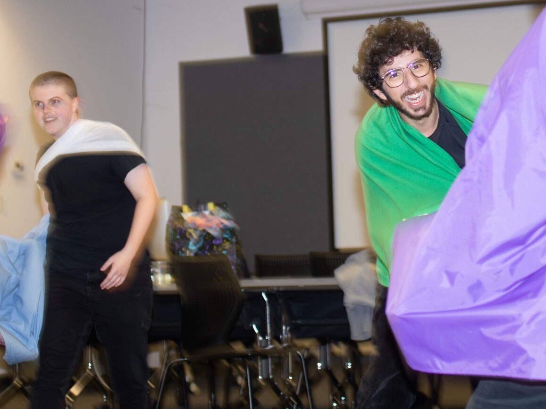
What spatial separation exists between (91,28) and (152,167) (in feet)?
4.70

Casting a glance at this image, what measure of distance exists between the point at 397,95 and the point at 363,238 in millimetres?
5964

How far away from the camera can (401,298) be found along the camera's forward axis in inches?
66.2

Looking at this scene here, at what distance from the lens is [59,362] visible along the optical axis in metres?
3.53

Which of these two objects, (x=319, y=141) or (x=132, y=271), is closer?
(x=132, y=271)

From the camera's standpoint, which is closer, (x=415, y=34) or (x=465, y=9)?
(x=415, y=34)

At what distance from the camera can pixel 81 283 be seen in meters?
3.58

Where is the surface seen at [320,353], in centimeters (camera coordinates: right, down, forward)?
(26, 80, 523)

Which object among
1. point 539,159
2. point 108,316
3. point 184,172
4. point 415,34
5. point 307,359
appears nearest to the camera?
point 539,159

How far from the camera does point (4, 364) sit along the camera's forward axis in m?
7.30

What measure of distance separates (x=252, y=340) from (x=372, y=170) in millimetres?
2587

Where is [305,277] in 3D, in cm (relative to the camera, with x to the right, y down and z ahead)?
(19, 42, 560)

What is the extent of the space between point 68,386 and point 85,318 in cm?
25

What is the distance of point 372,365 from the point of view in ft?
8.59

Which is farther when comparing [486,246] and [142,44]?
[142,44]

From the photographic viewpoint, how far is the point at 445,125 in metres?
2.55

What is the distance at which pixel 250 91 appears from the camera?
8.90 metres

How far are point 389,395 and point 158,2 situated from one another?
7.34 metres

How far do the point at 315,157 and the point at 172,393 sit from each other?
287cm

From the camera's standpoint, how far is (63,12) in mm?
8282

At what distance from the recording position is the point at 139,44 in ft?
30.5

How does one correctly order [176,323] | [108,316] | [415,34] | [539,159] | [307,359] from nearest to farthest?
[539,159] < [415,34] < [108,316] < [176,323] < [307,359]

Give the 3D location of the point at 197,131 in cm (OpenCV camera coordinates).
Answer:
(-70, -68, 909)
